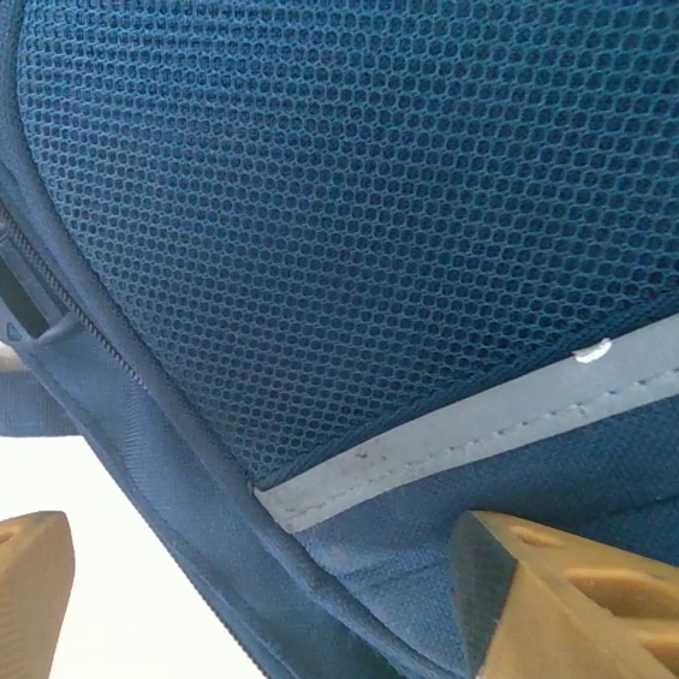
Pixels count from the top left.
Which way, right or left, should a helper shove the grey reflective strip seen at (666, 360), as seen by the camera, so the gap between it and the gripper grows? right
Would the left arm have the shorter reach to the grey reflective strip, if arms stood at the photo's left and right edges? no
